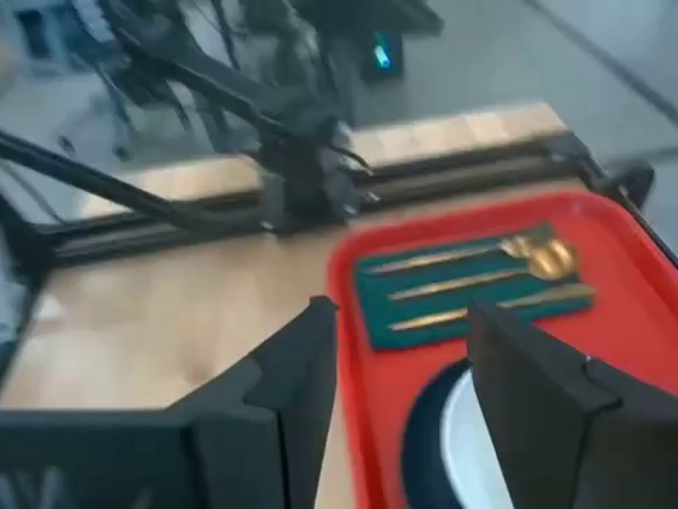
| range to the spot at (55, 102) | 2844 millimetres |
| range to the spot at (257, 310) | 525 millimetres |
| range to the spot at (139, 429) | 36 millimetres |
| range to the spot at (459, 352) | 449 millimetres |
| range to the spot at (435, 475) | 339 millimetres |
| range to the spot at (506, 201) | 557 millimetres |
